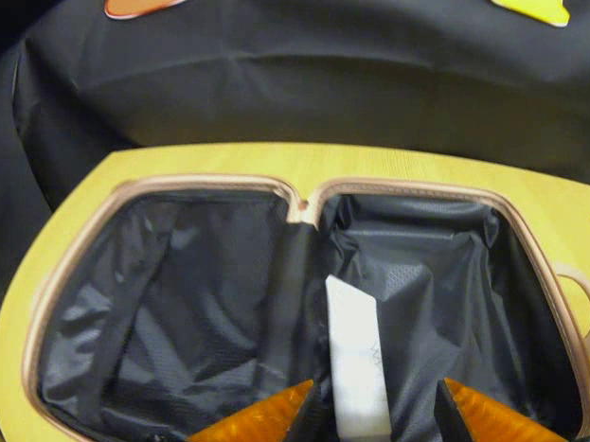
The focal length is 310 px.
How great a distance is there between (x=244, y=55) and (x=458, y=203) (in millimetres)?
369

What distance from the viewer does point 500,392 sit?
0.533 ft

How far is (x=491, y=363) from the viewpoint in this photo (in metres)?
0.184

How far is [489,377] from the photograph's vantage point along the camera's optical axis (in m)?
0.175

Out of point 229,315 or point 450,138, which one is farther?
point 450,138

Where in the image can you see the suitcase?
[67,295]

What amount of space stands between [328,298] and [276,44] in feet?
1.236

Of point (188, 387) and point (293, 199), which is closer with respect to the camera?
point (188, 387)

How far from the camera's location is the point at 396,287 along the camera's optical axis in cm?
24.9

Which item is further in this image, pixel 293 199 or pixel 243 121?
pixel 243 121

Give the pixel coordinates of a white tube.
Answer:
[356, 362]

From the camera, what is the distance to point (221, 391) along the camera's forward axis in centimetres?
16.9

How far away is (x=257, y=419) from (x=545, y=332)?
0.229 metres

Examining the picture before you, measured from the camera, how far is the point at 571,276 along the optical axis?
0.854 feet

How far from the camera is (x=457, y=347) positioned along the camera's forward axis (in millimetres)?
200

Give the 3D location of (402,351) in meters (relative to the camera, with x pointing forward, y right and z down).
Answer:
(0.200, 0.078, 0.115)

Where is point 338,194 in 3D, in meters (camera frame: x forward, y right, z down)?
(0.292, 0.042, -0.030)

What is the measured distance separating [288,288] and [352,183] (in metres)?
0.140

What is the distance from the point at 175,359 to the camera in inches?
7.42
